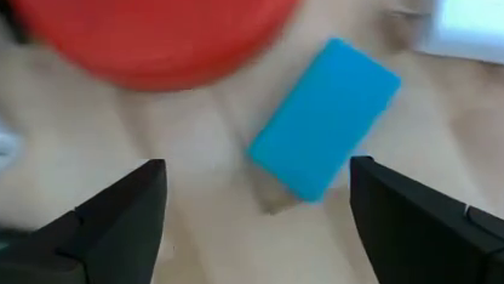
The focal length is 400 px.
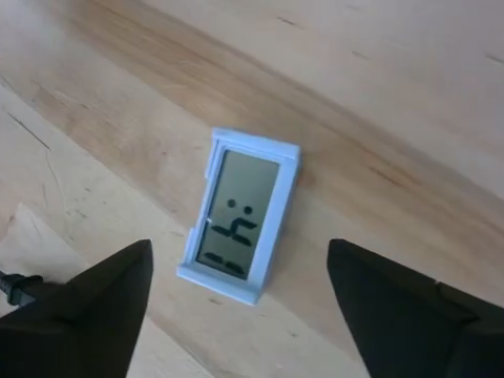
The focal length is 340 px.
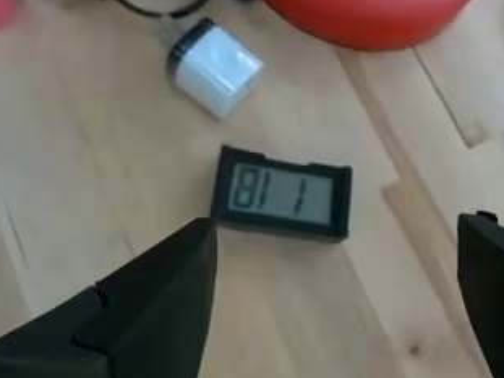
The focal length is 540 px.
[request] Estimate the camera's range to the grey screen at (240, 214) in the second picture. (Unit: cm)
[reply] About 13.3 cm.
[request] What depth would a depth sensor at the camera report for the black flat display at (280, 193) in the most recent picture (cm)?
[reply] About 24.5 cm.
